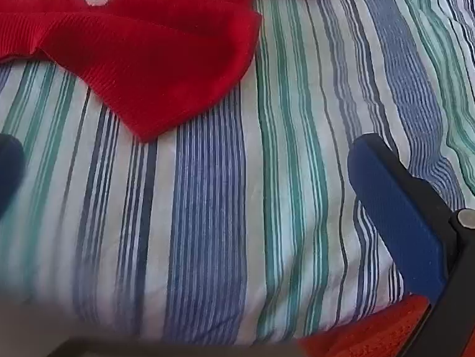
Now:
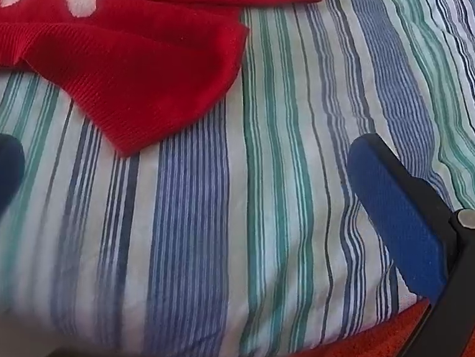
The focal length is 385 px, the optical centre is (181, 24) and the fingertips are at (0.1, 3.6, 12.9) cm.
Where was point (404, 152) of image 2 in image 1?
[414, 136]
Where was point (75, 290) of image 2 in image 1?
[96, 277]
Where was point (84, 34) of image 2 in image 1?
[99, 23]
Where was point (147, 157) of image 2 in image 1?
[165, 143]
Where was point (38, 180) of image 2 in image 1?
[57, 169]
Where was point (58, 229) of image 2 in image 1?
[78, 216]
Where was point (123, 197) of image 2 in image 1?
[142, 183]
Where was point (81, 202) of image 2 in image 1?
[101, 189]
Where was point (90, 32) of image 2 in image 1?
[105, 21]
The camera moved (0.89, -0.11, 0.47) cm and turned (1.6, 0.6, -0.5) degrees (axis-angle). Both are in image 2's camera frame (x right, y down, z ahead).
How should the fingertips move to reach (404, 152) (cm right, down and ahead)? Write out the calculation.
Match in image 1: (414, 136)
Lens distortion: too large to triangulate
Depth by eye ~ 27.1 cm
Right of the camera ~ 18.7 cm
Down from the camera ~ 10.7 cm
From the fingertips = (right, down, depth) - fingertips = (18.7, 10.7, 27.1) - (0.1, 3.6, 12.9) = (18.6, 7.1, 14.2) cm
Between the fingers? no
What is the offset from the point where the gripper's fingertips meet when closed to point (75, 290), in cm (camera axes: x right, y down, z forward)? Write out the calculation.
Match in image 1: (96, 277)
Lens distortion: too large to triangulate
Depth by eye ~ 18.8 cm
Right of the camera ~ -6.6 cm
Down from the camera ~ 16.3 cm
From the fingertips = (right, down, depth) - fingertips = (-6.6, 16.3, 18.8) - (0.1, 3.6, 12.9) = (-6.7, 12.7, 5.9) cm
Between the fingers? no
